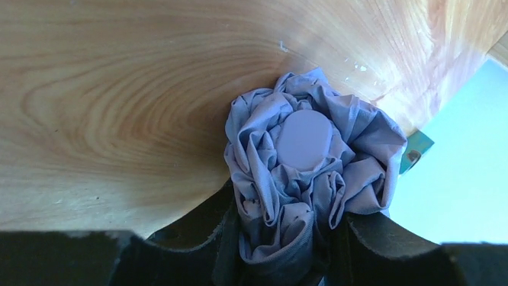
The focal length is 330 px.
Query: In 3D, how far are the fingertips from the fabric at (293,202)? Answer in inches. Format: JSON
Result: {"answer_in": 2.3}
